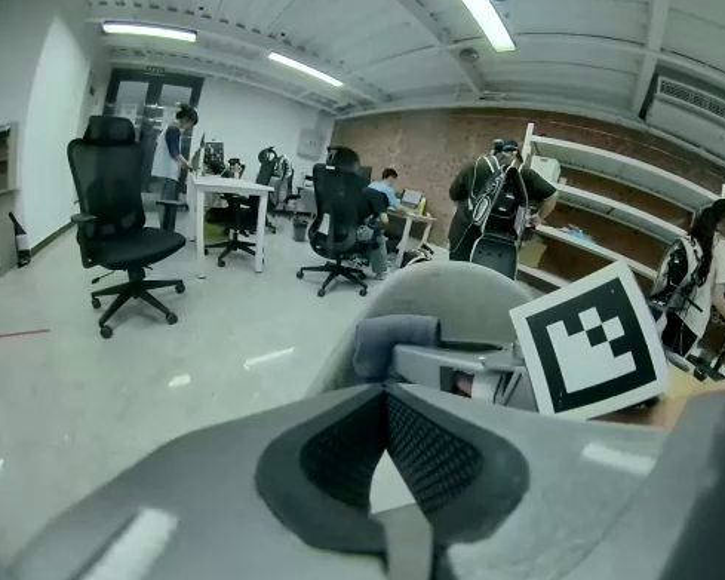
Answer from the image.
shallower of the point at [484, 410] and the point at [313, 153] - the point at [484, 410]
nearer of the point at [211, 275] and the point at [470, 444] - the point at [470, 444]
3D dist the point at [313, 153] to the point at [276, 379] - 4.94 metres
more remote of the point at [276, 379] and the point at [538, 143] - the point at [538, 143]
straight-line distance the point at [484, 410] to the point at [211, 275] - 2.06 metres
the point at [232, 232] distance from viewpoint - 2.06 metres
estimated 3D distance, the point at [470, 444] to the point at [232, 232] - 2.49 metres
